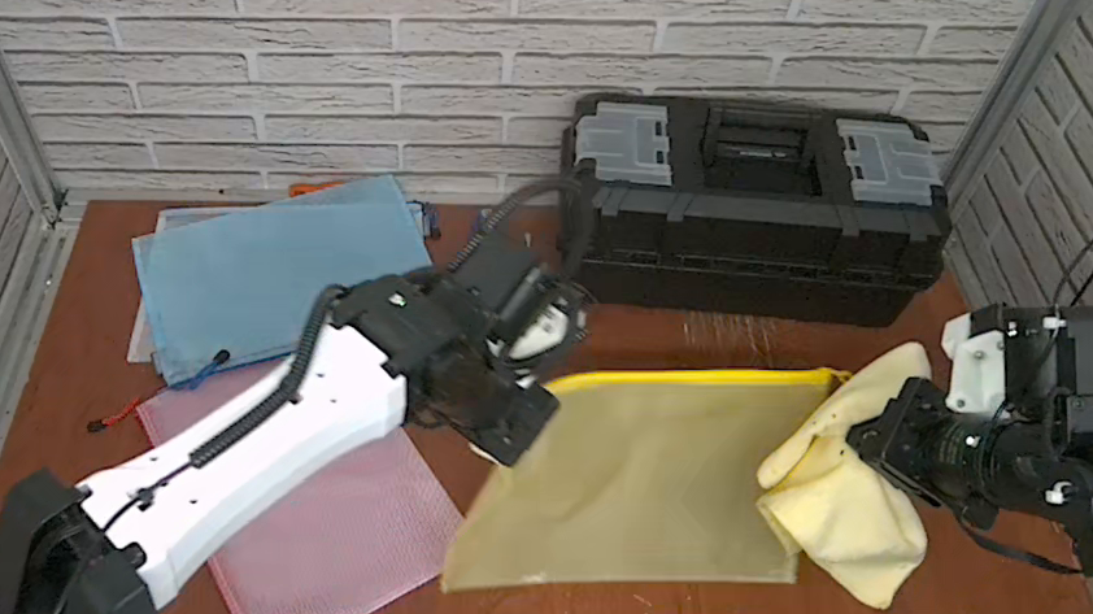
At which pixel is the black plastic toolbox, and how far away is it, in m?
(773, 209), 0.990 m
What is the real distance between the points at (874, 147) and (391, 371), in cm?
74.0
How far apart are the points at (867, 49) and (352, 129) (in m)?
0.621
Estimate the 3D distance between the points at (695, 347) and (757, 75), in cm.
33.7
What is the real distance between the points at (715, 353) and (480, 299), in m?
0.543
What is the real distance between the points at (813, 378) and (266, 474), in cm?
51.7
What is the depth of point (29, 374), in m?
1.065
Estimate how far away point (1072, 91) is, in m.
1.025
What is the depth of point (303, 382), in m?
0.522
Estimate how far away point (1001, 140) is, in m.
1.148
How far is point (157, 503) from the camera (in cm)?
46.8
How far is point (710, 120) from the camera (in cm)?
102.4
